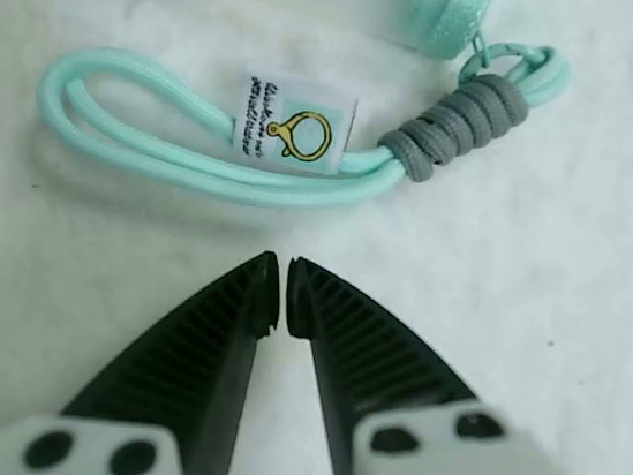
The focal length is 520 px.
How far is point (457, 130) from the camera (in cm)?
14.2
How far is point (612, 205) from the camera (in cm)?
15.5
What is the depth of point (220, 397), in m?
0.091
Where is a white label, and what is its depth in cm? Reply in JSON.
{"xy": [291, 128], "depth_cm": 14.4}
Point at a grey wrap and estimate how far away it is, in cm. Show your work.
Location: (456, 128)
Edge pixels: (402, 162), (516, 87)
Span in pixels = √((516 − 402)² + (162 − 87)²) = 136 px
True span ≈ 3.6 cm
Distance = focal length × true span ÷ span in pixels = 520 × 3.6 ÷ 136 = 13.8 cm
